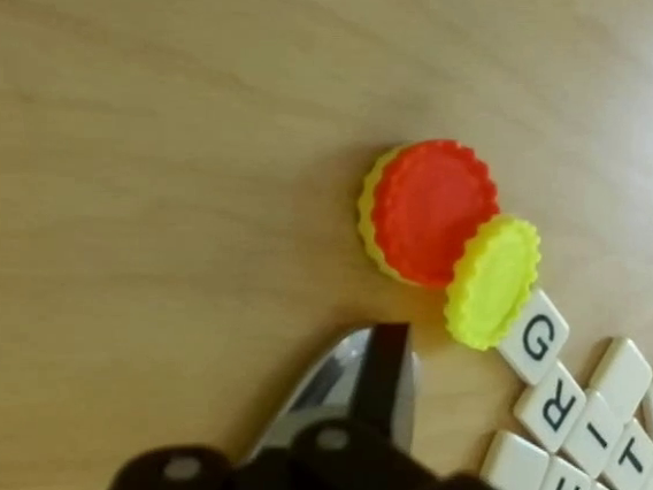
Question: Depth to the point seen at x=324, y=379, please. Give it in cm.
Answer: 17.4

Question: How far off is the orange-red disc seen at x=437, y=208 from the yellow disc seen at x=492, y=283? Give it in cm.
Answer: 2.1

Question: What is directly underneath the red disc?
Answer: A yellow disc

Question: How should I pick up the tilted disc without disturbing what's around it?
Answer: Pinch it gently by its ridged rim and lift it slowly away from its neighbours.

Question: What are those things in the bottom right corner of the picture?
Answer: They are cream-coloured tiles, several of them marked with black letters.

